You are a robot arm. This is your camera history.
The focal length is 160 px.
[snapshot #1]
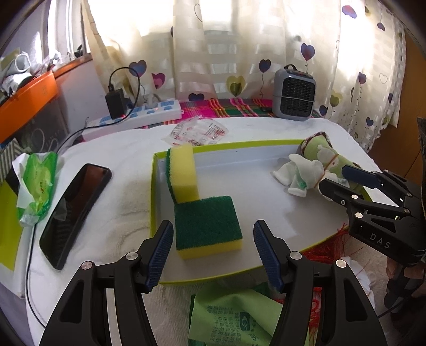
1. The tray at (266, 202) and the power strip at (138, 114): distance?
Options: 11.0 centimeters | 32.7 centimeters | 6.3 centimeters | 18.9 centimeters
32.7 centimeters
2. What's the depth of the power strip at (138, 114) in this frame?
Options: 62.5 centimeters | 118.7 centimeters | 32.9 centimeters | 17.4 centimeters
32.9 centimeters
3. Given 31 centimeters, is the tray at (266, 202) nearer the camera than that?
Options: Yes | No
Yes
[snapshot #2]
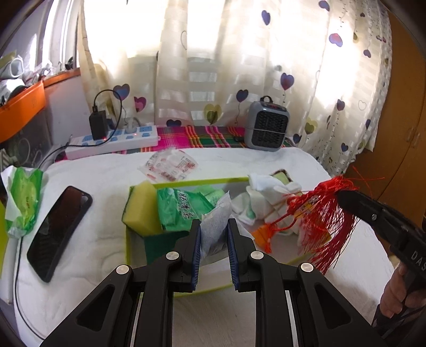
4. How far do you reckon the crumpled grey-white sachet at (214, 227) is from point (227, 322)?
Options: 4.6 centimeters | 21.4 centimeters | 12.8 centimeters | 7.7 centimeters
12.8 centimeters
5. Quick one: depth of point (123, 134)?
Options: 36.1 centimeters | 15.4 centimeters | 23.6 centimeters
36.1 centimeters
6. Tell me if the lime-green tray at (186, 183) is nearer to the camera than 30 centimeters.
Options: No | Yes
Yes
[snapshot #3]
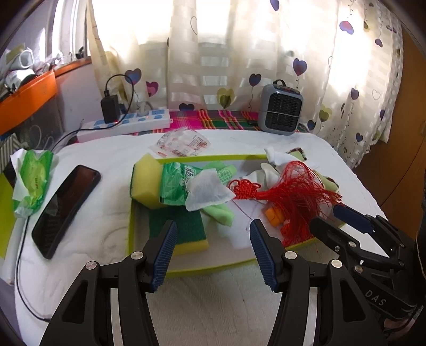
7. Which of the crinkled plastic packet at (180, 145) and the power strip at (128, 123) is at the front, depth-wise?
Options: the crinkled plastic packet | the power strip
the crinkled plastic packet
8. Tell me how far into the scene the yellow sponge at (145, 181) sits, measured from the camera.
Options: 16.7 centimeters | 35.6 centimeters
16.7 centimeters
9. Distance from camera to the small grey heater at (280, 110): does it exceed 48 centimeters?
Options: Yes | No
No
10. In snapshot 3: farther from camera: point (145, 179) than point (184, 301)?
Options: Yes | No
Yes
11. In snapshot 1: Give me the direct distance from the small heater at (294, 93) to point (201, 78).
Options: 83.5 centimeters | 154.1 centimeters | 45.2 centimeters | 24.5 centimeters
24.5 centimeters
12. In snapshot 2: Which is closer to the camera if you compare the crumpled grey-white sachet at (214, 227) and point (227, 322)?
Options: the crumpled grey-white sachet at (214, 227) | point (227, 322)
the crumpled grey-white sachet at (214, 227)
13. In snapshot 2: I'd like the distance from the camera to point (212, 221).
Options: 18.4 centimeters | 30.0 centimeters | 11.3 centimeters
11.3 centimeters
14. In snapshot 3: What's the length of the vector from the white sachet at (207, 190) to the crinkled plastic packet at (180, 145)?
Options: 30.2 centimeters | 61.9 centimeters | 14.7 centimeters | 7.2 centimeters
14.7 centimeters
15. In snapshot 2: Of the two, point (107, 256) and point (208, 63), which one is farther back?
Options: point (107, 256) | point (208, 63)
point (208, 63)
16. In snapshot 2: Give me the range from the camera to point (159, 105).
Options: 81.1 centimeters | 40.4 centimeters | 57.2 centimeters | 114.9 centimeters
40.4 centimeters
